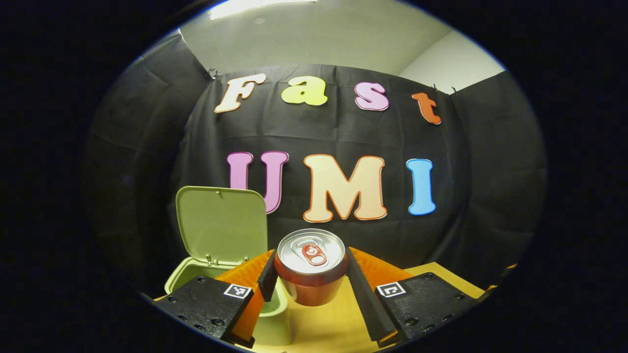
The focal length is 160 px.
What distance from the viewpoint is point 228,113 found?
64.9 centimetres

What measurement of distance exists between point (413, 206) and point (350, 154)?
381 mm

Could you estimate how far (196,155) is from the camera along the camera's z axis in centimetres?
63.2

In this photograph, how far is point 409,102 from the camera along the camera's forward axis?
64.8 cm

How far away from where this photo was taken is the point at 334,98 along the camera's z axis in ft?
2.156

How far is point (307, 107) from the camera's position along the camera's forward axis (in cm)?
65.8

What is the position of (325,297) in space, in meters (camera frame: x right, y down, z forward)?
(0.012, 0.142, 0.121)

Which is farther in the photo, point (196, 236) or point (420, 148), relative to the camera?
point (420, 148)

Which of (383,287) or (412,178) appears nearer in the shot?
(383,287)

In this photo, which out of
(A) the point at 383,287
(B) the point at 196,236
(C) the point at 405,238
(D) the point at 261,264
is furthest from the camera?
(C) the point at 405,238

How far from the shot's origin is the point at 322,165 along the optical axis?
608 millimetres

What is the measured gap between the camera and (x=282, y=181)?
23.99 inches

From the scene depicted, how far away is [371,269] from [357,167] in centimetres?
54.5

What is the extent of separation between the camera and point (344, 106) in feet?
2.159

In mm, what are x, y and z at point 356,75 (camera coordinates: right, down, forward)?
(244, -679, 685)

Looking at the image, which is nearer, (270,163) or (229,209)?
(229,209)

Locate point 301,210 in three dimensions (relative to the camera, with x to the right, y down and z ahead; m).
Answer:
(-0.050, 0.138, 0.604)

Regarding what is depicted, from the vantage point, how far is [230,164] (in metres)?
0.617

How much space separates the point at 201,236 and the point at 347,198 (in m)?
0.507

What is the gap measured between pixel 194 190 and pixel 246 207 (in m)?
0.110

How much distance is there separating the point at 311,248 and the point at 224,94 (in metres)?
0.987

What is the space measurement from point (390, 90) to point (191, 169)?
1178mm

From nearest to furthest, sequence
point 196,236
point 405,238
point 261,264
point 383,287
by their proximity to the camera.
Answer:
point 383,287 → point 261,264 → point 196,236 → point 405,238
